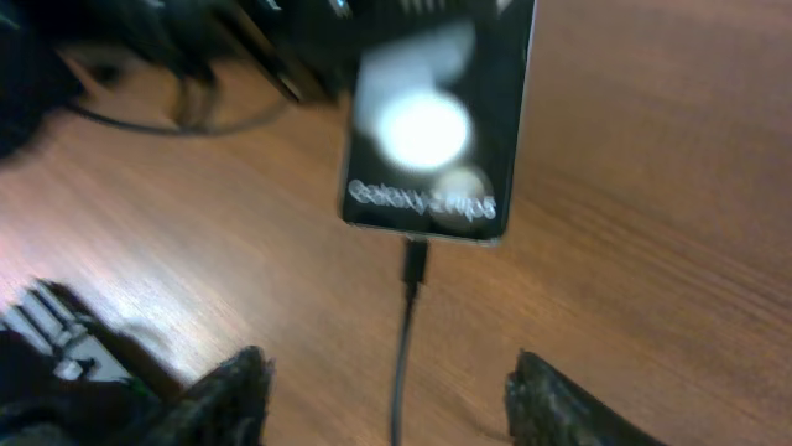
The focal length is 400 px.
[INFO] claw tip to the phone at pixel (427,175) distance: 9.1 cm.
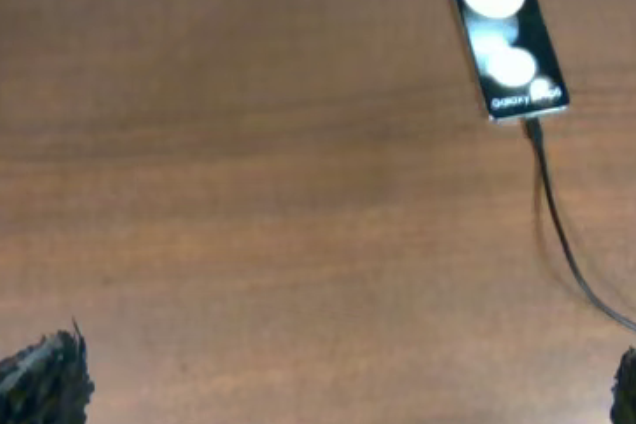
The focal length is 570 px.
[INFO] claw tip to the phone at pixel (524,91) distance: 41.0 cm.
